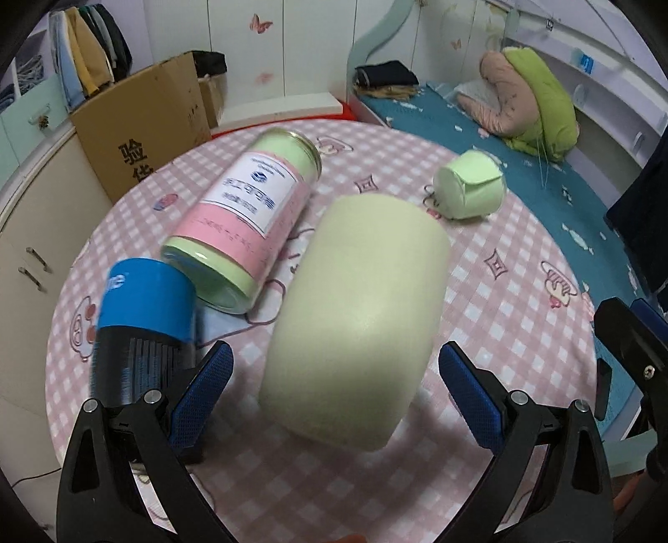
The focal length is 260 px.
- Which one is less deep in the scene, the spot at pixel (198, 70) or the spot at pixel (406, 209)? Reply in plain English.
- That would be the spot at pixel (406, 209).
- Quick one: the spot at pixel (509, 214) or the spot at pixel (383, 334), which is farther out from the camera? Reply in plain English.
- It would be the spot at pixel (509, 214).
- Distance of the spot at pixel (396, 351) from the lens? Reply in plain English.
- Its depth is about 89 mm.
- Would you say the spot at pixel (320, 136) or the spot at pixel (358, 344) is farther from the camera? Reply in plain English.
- The spot at pixel (320, 136) is further.
